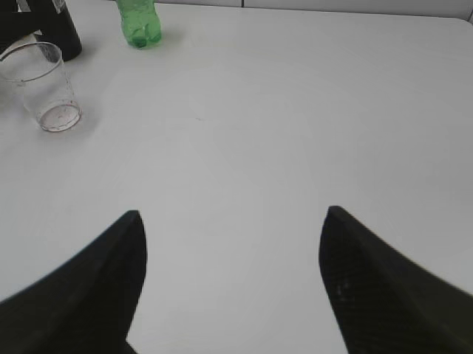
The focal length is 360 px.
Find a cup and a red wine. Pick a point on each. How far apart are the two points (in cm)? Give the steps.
Cup: pixel (33, 66), depth ≈ 45.8 cm
Red wine: pixel (58, 31), depth ≈ 52.2 cm
Offset in the image plane ≈ 6.7 cm
Depth offset = 52.2 − 45.8 = 6.4 cm
Total distance = √(offset in the image plane² + depth offset²) = √(6.7² + 6.4²) = 9.3 cm
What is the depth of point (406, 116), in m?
0.467
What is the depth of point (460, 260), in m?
0.345
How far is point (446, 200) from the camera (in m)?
0.385
